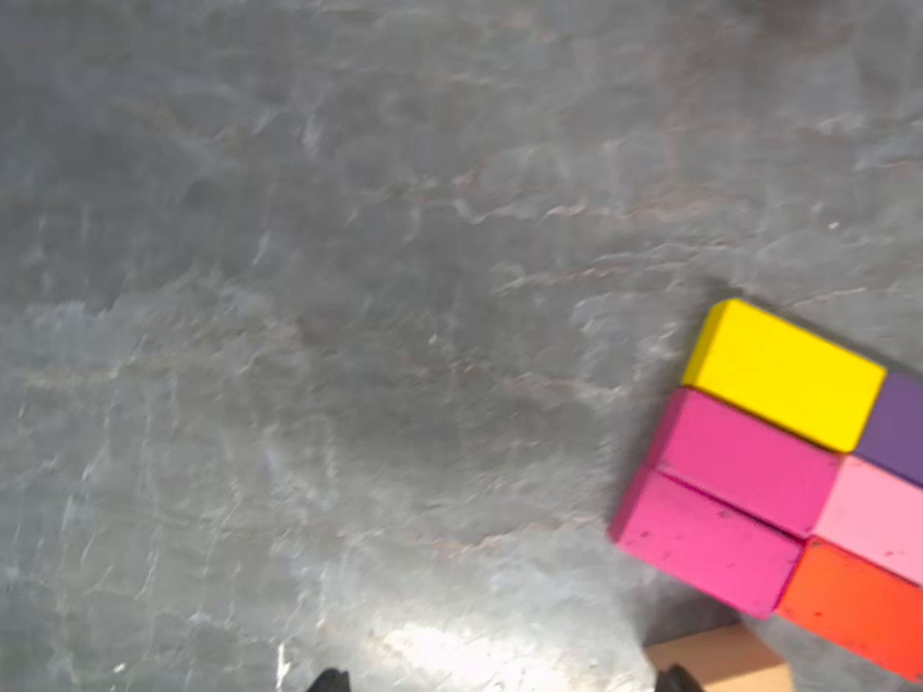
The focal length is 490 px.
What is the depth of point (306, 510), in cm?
18.0
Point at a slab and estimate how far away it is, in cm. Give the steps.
Location: (718, 449)
Edge pixels: (660, 423), (826, 500)
Size in the image = √((826 - 660)² + (500 - 423)²) = 183 px
Real size ≈ 6.3 cm
Distance from the camera = focal length × real size / size in the image = 490 × 6.3 / 183 = 16.9 cm
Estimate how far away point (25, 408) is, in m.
0.17
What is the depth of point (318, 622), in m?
0.18
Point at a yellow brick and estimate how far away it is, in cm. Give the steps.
Location: (762, 364)
Edge pixels: (700, 336), (869, 412)
Size in the image = √((869 - 700)² + (412 - 336)²) = 185 px
Real size ≈ 6.4 cm
Distance from the camera = focal length × real size / size in the image = 490 × 6.4 / 185 = 17.0 cm
